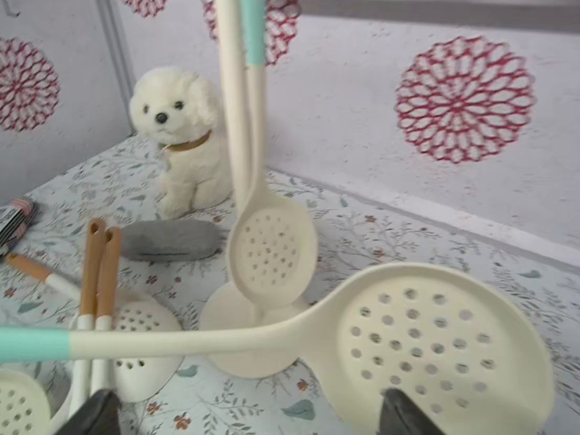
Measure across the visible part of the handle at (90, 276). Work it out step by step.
True size ≈ 11.9 cm
Edges: (87, 314), (97, 218)
Size in the image = √((97 - 87)² + (314 - 218)²) = 97 px
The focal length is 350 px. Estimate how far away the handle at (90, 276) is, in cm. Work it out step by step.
Distance = focal length · true size / size in the image = 350 · 11.9 / 97 = 42.9 cm
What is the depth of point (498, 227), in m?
0.546
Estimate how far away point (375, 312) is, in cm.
17.7
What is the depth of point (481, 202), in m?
0.547
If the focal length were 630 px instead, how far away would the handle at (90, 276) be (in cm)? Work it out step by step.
Distance = focal length · true size / size in the image = 630 · 11.9 / 97 = 77.3 cm
